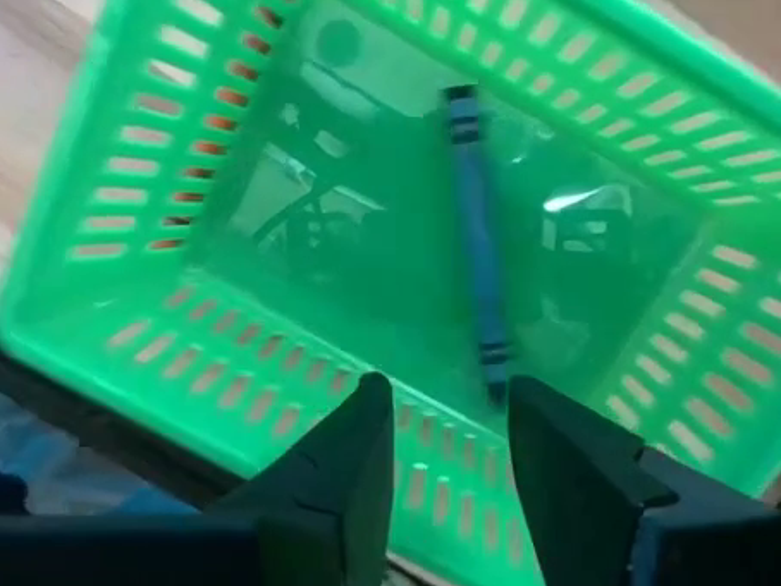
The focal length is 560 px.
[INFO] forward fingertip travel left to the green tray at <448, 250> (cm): 6.0
